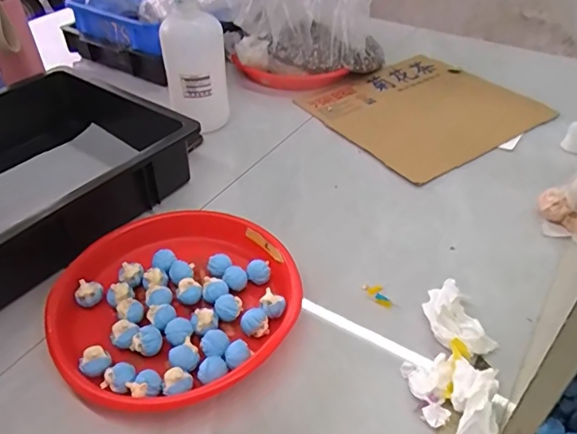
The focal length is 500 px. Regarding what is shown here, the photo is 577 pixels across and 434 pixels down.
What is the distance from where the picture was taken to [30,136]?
76.6 cm

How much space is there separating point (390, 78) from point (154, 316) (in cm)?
64.3

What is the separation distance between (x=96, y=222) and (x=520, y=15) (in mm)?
1883

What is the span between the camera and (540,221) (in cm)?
63.8

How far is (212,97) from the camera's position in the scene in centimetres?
77.3

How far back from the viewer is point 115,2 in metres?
1.04

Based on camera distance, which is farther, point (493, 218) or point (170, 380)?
point (493, 218)

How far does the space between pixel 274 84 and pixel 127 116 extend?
281mm

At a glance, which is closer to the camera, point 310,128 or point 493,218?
point 493,218

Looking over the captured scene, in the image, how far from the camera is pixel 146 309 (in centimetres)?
52.3

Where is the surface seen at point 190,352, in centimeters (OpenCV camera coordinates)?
(-9.3, 12.9, 47.9)

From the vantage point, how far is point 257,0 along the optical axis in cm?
92.9

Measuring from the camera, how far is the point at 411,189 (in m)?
0.70

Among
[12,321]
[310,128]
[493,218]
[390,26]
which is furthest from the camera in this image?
[390,26]

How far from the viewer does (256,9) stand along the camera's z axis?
93.6cm

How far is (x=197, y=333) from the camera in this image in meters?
0.50

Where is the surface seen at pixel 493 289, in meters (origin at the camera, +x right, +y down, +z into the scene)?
(0.229, 0.081, 0.560)

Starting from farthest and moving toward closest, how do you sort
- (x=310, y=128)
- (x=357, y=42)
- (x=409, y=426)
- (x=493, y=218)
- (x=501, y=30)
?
(x=501, y=30)
(x=357, y=42)
(x=310, y=128)
(x=493, y=218)
(x=409, y=426)

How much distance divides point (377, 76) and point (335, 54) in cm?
9.1

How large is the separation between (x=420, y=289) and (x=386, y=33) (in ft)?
2.37

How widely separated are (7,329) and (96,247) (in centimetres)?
12.2

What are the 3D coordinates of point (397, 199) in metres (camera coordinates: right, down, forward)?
(0.147, -0.023, 0.679)

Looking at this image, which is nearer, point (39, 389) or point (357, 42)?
point (39, 389)
